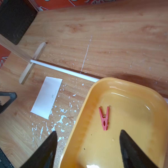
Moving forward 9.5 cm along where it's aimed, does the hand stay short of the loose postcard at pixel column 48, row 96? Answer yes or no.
Yes.
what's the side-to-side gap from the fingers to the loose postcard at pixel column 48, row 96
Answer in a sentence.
Measured sideways from the fingers, the position of the loose postcard at pixel column 48, row 96 is 16.0 cm left.
